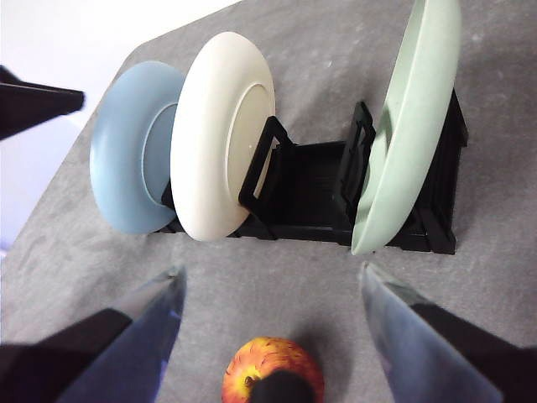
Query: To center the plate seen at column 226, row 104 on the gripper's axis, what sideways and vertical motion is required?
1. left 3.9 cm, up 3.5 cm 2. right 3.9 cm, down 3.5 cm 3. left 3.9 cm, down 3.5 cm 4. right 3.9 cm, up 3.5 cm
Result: 1. left 3.9 cm, up 3.5 cm
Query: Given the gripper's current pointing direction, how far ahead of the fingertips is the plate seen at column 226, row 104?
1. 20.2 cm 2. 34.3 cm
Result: 1. 20.2 cm
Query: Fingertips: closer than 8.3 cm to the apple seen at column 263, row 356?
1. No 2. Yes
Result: 1. No
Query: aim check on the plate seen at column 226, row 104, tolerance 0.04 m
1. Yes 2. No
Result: 2. No
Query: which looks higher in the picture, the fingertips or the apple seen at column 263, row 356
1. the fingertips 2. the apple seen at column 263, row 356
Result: 1. the fingertips
